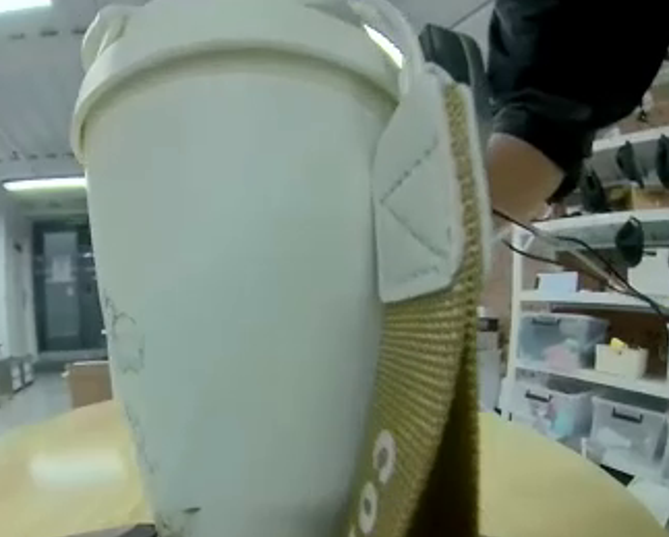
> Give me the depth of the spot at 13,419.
1577 millimeters
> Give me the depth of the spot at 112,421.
270 millimeters
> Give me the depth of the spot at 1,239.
2888 millimeters
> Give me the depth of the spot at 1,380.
2206 millimeters
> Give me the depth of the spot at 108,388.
1816 millimeters
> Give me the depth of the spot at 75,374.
1724 millimeters
